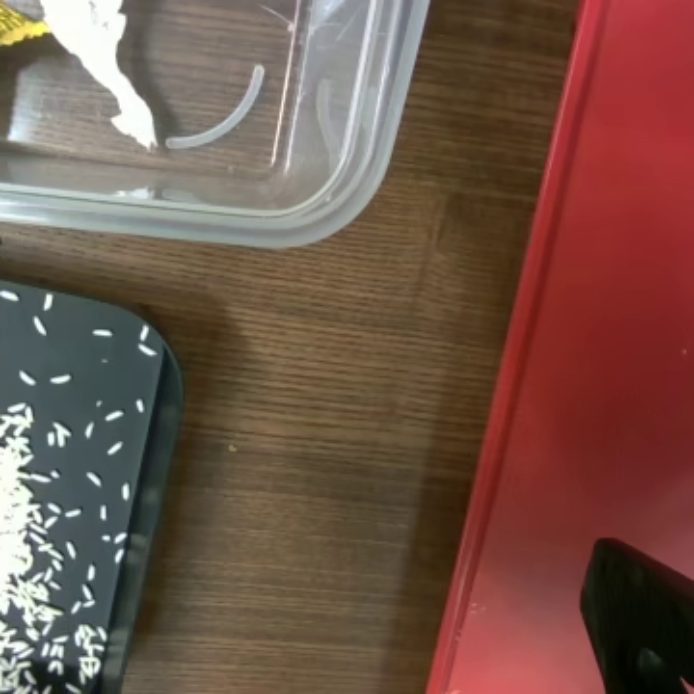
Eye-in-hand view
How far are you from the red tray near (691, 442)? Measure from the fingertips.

215 millimeters

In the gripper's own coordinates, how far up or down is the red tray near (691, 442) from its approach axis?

down: 66 millimeters

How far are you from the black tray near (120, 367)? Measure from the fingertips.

134 millimeters

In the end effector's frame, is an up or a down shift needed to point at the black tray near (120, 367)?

down

